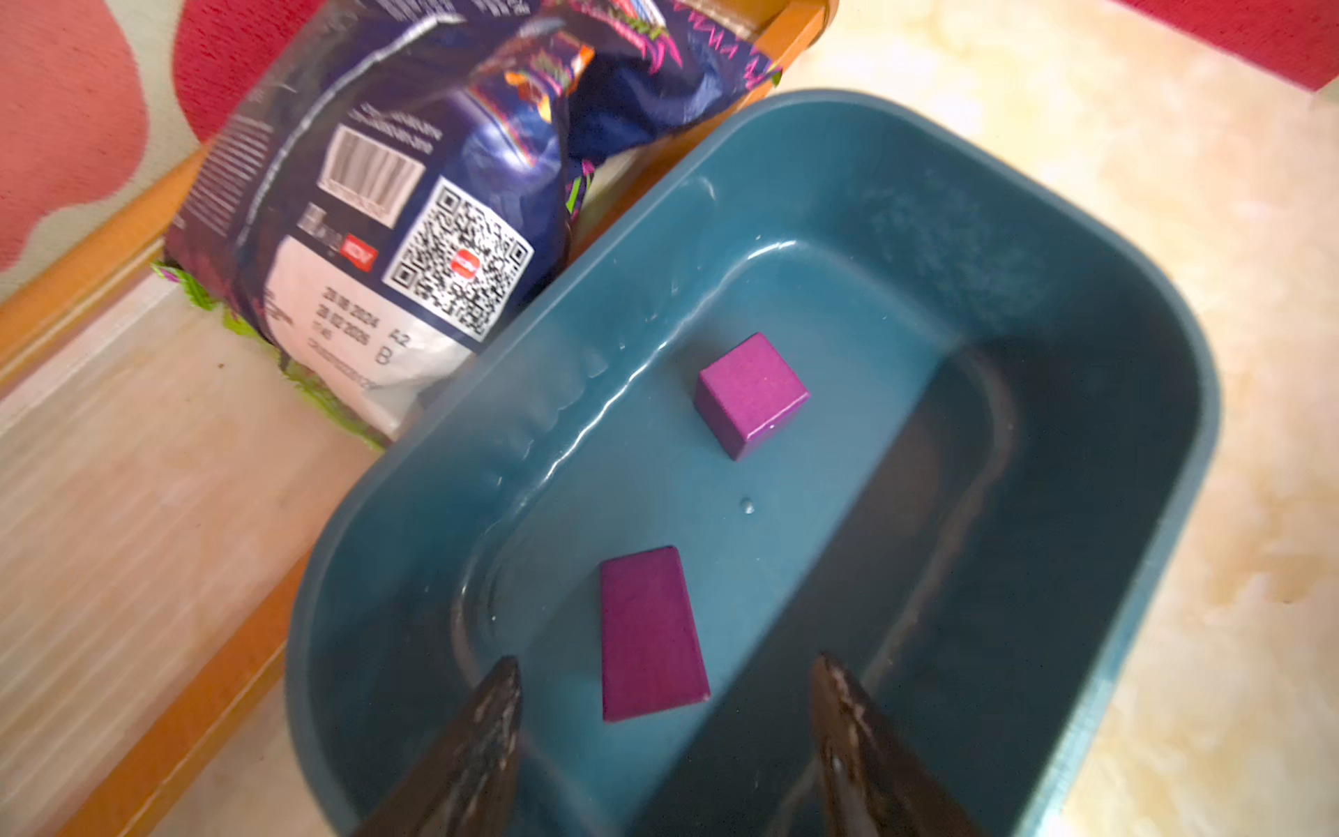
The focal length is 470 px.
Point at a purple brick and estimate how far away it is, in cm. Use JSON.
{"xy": [648, 632], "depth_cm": 14.2}
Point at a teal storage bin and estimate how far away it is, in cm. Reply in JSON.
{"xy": [969, 495], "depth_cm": 18.0}
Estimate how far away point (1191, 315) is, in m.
0.130
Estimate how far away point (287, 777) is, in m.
0.156
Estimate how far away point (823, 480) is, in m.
0.182
